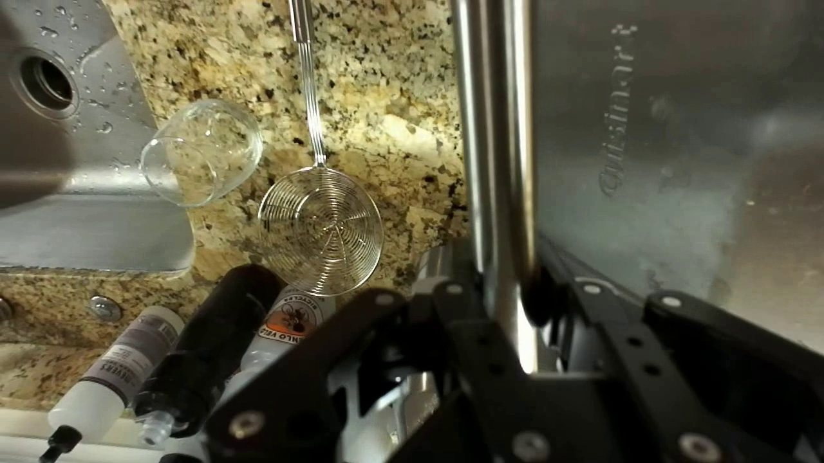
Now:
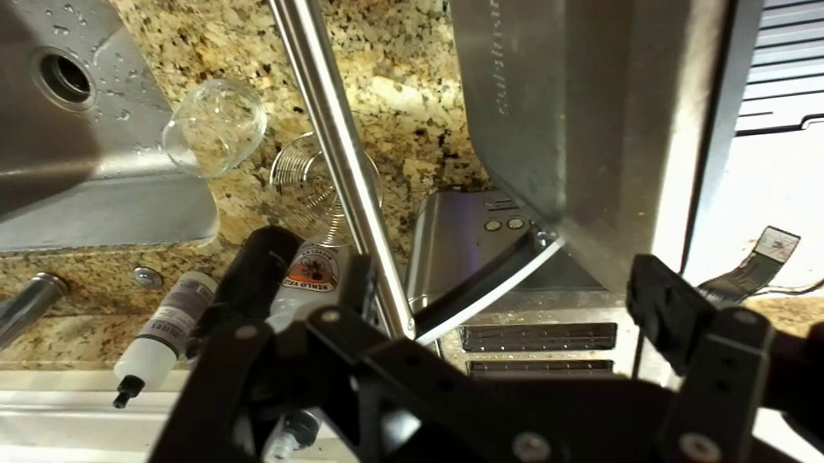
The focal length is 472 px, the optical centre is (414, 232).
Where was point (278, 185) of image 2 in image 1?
[266, 221]
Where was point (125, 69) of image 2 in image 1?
[113, 80]
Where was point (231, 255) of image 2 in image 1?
[203, 292]
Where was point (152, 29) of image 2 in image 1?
[146, 38]
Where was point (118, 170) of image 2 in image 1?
[91, 185]
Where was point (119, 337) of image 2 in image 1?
[62, 373]
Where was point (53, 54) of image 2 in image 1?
[37, 57]
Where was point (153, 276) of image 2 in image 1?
[112, 307]
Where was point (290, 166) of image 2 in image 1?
[282, 202]
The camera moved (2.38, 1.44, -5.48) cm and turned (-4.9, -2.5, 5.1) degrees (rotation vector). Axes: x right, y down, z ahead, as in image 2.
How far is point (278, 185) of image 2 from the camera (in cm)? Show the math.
In image 1: (266, 221)
Lens distortion: small
Without the rotation = (266, 221) rotated by (4.9, 2.5, -5.1) degrees = (286, 193)
Shift in x = 286 - 278 = 8 px, too small to triangulate
Depth by eye ≈ 61.2 cm
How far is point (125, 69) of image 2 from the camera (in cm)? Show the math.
In image 1: (113, 80)
Lens distortion: small
Without the rotation = (113, 80) rotated by (4.9, 2.5, -5.1) degrees = (119, 66)
Shift in x = 119 - 125 = -6 px, too small to triangulate
Depth by eye ≈ 80.7 cm
